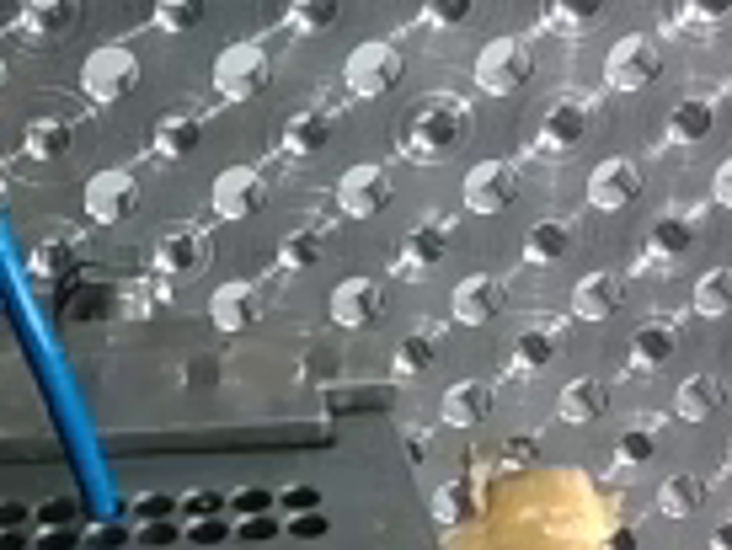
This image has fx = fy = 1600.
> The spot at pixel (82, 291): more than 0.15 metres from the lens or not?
Yes
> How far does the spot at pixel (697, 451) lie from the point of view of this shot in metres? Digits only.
0.290
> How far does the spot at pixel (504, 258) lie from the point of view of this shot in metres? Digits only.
0.265
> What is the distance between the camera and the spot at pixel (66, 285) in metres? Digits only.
0.250
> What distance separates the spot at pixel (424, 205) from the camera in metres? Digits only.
0.258
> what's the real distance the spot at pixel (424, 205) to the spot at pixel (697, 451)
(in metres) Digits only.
0.071
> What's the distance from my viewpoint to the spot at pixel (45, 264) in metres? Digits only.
0.250
